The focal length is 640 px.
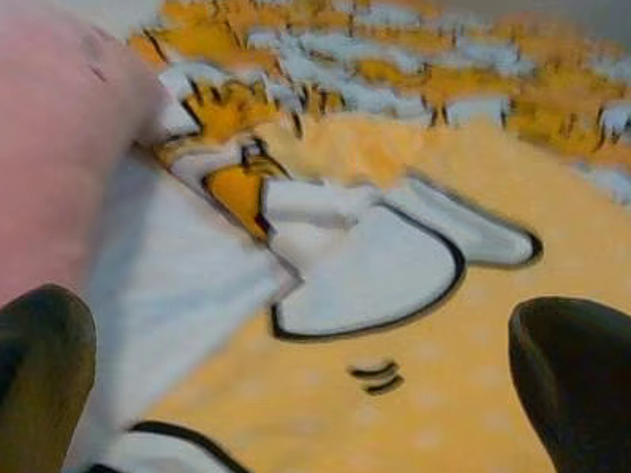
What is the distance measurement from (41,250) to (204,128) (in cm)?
28.7

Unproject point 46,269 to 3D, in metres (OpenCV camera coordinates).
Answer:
(-0.112, 0.014, 0.260)

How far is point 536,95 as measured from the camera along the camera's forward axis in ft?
2.745

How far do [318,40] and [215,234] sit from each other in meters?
0.566

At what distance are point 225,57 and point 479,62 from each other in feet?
1.249

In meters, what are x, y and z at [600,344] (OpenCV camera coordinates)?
(0.037, 0.014, 0.087)

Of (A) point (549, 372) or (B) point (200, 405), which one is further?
(B) point (200, 405)

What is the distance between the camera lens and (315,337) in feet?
1.065

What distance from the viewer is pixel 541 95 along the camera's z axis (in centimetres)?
84.0

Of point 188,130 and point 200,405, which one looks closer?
point 200,405

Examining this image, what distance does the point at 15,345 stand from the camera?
2.95 inches

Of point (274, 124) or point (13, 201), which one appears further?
point (274, 124)

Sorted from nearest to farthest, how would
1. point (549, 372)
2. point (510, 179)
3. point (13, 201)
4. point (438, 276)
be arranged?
point (549, 372), point (13, 201), point (438, 276), point (510, 179)

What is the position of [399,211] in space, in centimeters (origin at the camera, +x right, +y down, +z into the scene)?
(5.0, -1.5, 40.4)

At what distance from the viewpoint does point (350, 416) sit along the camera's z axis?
0.292 metres

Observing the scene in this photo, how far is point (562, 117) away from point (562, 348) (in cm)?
72.5

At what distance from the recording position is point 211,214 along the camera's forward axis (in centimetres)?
45.9

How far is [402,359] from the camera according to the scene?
1.031 ft

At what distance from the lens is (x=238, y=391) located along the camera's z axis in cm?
29.9

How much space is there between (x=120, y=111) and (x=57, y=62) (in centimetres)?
5.0

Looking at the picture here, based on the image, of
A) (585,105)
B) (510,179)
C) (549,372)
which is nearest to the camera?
(549,372)

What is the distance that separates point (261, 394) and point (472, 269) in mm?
137

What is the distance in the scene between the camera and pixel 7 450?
66 mm
